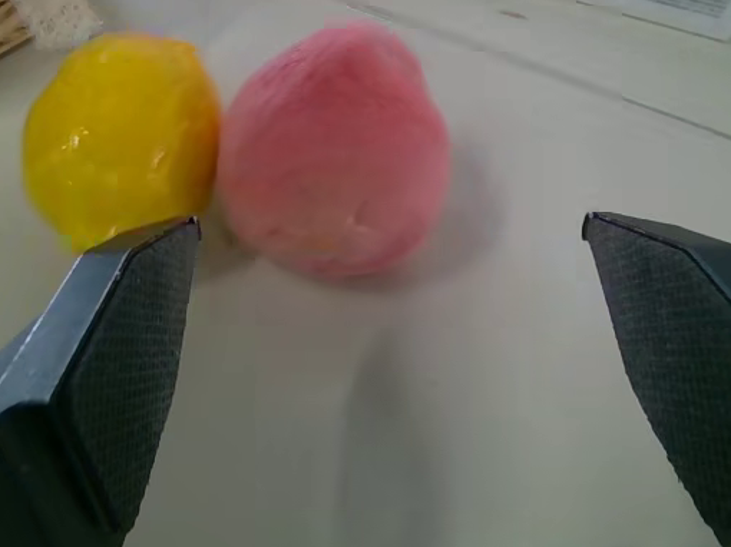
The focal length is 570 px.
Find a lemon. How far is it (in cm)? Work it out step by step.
Position in the image: (122, 129)
Edge pixels: (23, 166), (217, 102)
Size in the image = √((217 - 23)² + (166 - 102)²) = 204 px
Real size ≈ 5.6 cm
Distance = focal length × real size / size in the image = 570 × 5.6 / 204 = 15.6 cm
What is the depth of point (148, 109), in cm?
15.4
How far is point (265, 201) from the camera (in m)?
0.149
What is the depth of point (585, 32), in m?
0.277
